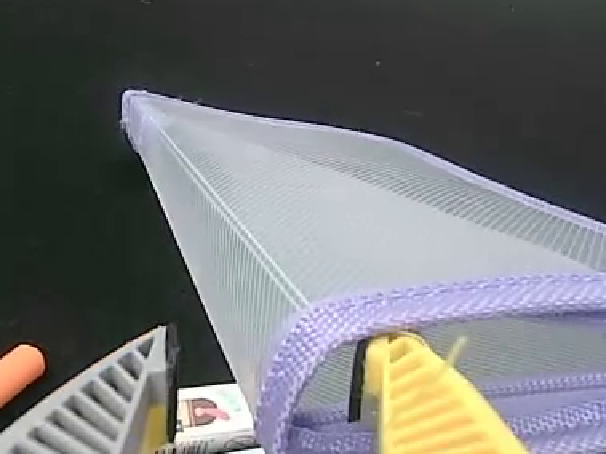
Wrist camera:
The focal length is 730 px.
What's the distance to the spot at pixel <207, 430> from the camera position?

20.8 cm

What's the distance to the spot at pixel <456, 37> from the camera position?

46.9 cm

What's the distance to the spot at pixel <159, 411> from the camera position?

11.3 cm

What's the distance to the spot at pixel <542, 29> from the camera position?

49.5 cm

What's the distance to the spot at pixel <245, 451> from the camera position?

20.9 cm

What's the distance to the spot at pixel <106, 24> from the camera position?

41.3 cm

